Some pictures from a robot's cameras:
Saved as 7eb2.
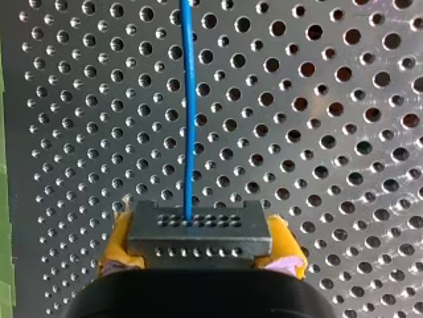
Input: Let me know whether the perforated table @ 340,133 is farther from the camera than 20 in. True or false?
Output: false
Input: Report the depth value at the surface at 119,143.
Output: 11.2 in
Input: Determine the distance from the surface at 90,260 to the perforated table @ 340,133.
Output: 8.9 in
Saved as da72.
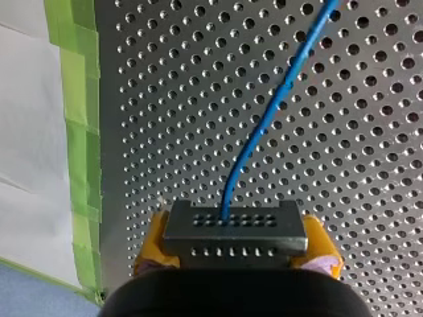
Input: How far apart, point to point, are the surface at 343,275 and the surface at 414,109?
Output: 8.4 in
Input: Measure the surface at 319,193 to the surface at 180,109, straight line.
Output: 6.1 in
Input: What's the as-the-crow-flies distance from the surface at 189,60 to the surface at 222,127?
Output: 2.7 in
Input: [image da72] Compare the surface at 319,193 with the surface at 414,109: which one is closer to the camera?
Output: the surface at 414,109
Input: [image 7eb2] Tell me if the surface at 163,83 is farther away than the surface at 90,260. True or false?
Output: false
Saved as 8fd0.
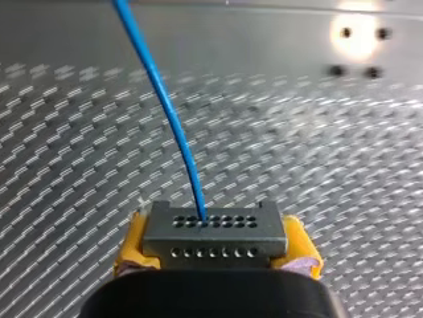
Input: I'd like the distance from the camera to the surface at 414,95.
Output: 13.7 in
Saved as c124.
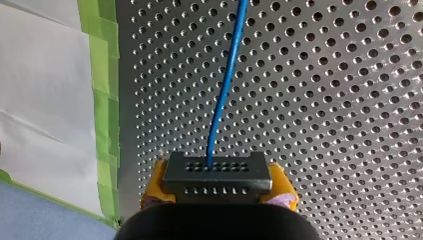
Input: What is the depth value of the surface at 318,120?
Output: 13.7 in
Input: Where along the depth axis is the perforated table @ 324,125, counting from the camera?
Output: 13.7 in
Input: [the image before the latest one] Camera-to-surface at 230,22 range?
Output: 12.7 in
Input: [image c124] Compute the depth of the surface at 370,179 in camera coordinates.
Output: 14.8 in
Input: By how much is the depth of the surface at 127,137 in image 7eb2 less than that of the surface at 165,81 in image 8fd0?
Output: 2.2 in
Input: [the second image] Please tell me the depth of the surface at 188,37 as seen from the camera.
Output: 13.1 in
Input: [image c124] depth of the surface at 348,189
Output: 15.6 in
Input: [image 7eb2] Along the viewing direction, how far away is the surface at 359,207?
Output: 10.0 in
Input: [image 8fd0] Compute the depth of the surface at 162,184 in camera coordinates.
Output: 14.6 in
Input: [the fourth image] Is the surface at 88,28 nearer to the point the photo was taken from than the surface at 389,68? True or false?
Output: false
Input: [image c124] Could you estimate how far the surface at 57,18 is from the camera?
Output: 14.8 in
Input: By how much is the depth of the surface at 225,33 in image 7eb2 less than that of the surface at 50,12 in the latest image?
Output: 5.3 in
